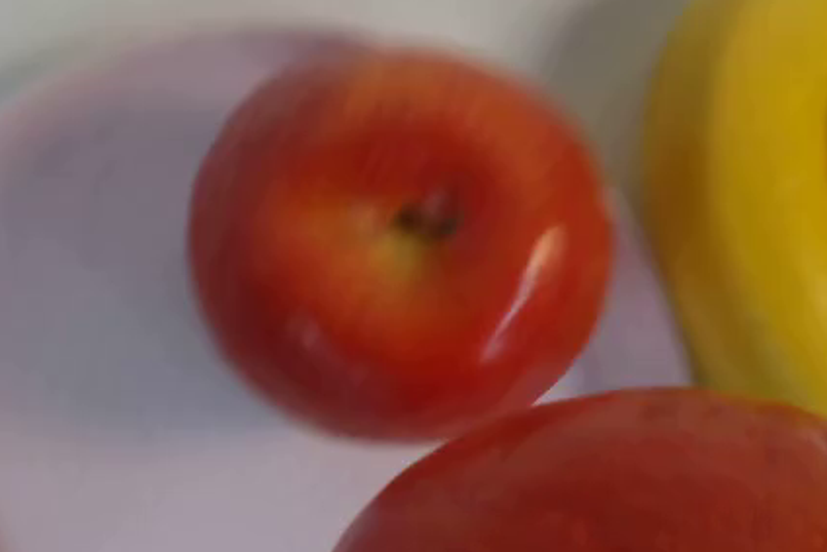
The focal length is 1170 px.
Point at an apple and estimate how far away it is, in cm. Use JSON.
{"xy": [400, 221], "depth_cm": 20.8}
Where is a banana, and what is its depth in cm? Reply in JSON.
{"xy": [787, 309], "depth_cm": 23.7}
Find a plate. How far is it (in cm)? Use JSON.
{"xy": [102, 525], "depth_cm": 29.0}
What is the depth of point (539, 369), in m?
0.22
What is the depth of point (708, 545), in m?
0.09
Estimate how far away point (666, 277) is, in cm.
25.7
